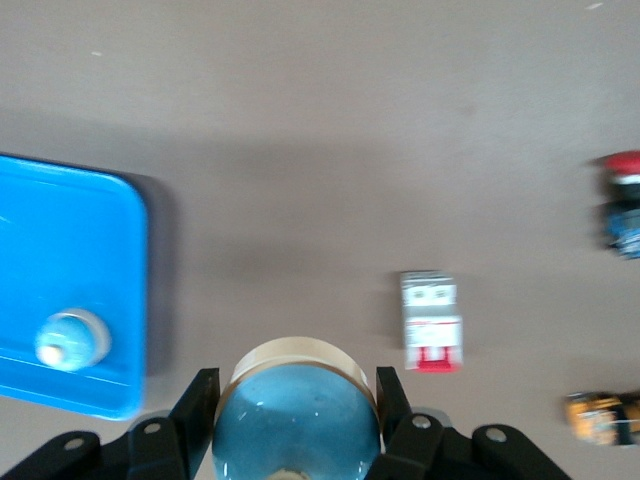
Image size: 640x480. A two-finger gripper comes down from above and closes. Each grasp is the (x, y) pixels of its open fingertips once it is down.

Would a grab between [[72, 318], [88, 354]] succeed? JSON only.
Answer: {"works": false, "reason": "too_narrow"}

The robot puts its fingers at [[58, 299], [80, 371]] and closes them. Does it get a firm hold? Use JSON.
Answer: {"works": true}

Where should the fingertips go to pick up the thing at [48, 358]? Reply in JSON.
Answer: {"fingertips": [[67, 304], [93, 367]]}

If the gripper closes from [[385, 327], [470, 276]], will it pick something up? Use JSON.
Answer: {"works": true}

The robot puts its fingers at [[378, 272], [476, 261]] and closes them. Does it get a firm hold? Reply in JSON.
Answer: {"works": false, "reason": "misses"}

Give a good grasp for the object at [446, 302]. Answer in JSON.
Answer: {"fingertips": [[392, 318], [465, 317]]}

